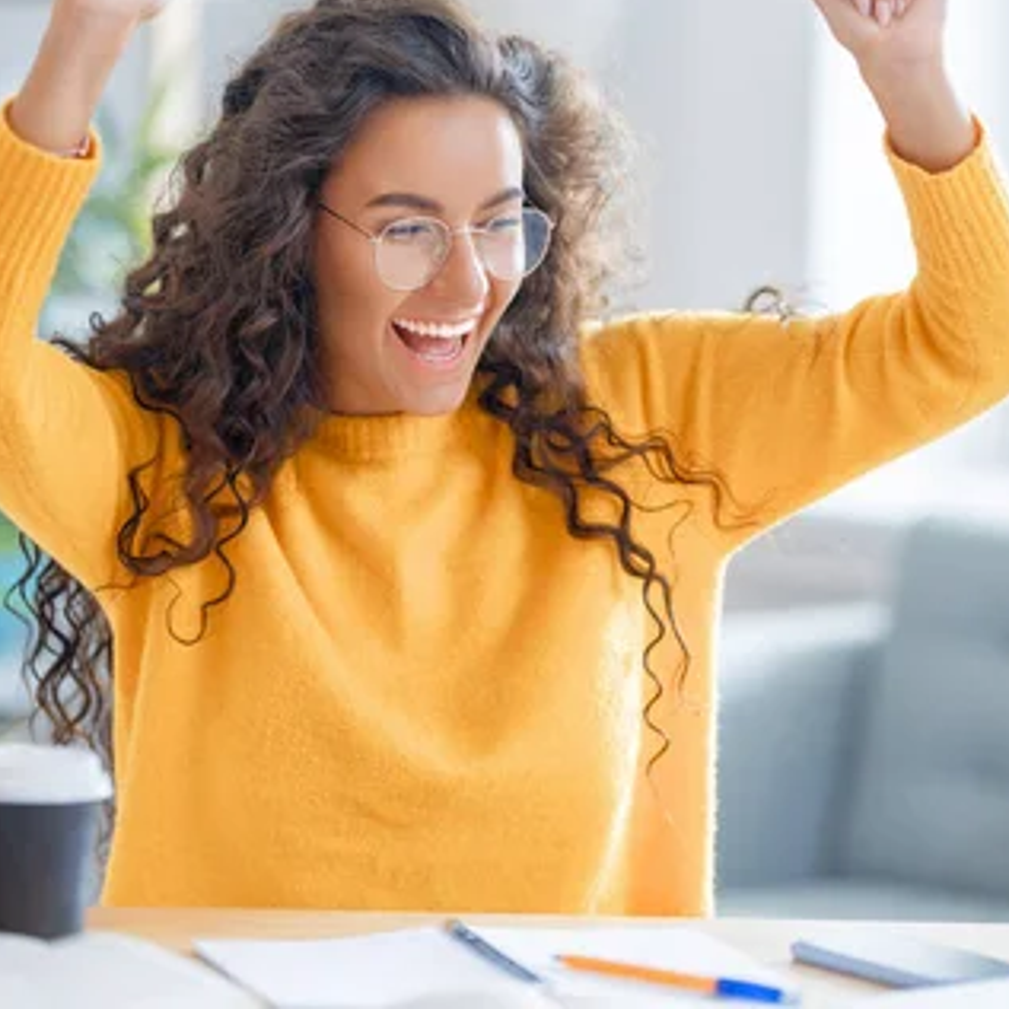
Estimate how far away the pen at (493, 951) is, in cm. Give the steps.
Edges: (448, 923), (535, 985)
Actual size across the view ≈ 6.6 cm
Size in pixels = sqrt((535 - 448)^2 + (985 - 923)^2) = 107 px
Focal length ≈ 5260 px
Depth = focal length * actual size / size in pixels = 5260 * 6.6 / 107 = 324.4 cm
